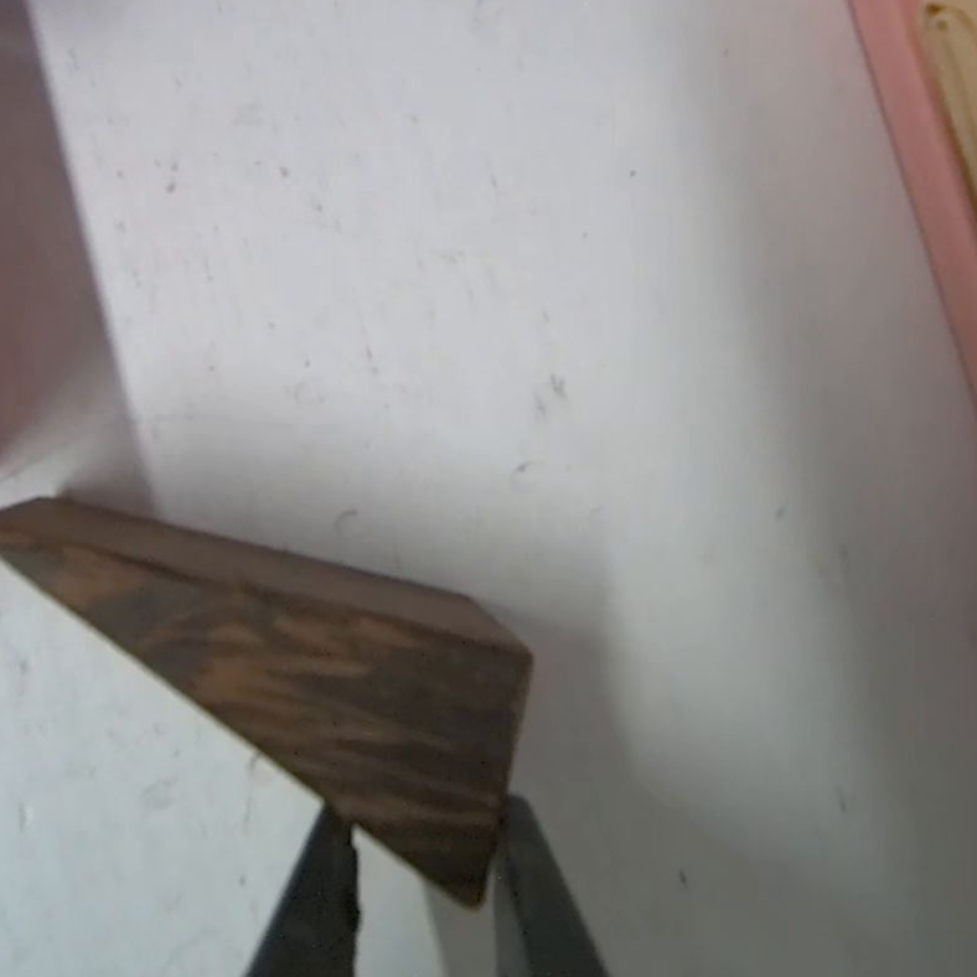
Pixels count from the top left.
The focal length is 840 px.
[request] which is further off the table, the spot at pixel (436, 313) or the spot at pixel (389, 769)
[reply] The spot at pixel (389, 769)
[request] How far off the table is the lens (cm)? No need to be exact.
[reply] 12 cm
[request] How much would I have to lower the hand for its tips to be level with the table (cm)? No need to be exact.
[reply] 2 cm
